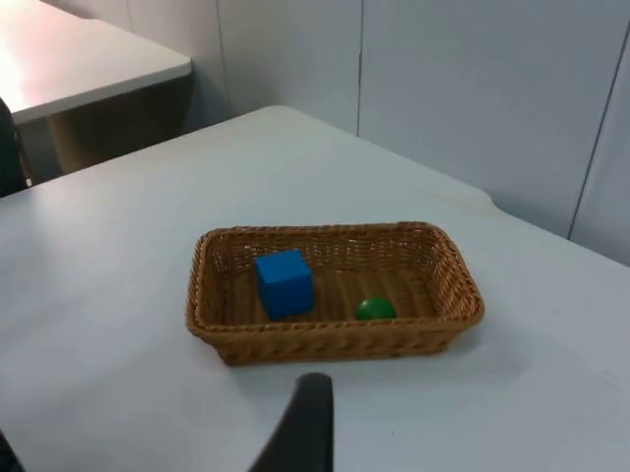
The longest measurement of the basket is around 29 centimetres.
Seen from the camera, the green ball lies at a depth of 61 centimetres.
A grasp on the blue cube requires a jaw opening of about 6 centimetres.
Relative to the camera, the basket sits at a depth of 73 centimetres.
